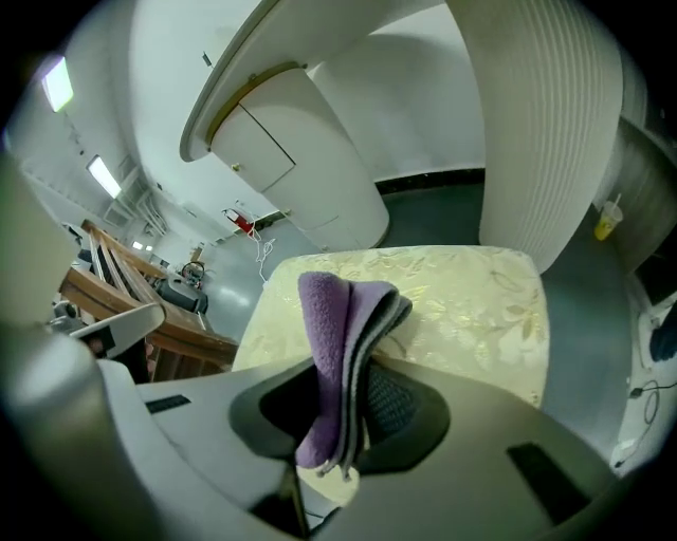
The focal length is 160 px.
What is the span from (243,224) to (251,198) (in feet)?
1.863

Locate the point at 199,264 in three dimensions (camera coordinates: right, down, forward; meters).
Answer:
(-3.493, -0.227, 3.219)

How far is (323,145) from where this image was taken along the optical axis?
1.259 feet

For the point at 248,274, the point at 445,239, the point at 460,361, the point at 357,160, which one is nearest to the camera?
the point at 460,361

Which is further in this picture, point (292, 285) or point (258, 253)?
point (258, 253)

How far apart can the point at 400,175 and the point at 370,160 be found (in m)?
0.179

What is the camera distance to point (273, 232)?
152.2 centimetres

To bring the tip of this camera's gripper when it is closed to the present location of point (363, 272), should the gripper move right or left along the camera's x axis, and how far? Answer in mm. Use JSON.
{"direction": "right", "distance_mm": 29}

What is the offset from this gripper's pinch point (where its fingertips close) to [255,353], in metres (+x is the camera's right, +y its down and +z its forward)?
(-0.101, 0.049, 0.072)

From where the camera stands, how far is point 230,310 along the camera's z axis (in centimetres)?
131.3

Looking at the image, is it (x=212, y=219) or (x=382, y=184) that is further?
(x=212, y=219)

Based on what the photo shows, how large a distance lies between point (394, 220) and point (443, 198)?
0.272 metres

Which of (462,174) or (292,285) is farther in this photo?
(462,174)

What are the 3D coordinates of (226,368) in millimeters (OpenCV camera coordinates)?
(-814, 679, 909)

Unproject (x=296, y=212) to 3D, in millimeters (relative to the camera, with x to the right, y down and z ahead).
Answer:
(-152, -213, 528)

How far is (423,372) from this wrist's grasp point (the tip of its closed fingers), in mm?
62

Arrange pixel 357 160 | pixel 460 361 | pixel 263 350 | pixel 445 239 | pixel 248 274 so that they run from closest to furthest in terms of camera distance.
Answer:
pixel 460 361 < pixel 263 350 < pixel 357 160 < pixel 445 239 < pixel 248 274

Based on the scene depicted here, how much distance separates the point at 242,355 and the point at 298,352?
117 mm

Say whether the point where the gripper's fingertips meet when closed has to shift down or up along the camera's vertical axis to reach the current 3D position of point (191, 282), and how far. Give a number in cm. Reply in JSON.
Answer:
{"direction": "down", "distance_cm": 13.2}

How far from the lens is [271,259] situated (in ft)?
4.170

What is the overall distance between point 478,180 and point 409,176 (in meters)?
0.347

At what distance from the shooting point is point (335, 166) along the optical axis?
17.19 inches

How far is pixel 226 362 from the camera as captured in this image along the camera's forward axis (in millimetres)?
888

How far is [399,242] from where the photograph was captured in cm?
68.7

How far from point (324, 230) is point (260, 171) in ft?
0.979

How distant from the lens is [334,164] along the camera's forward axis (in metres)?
0.431

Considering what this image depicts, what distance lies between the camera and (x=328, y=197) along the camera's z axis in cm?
48.8
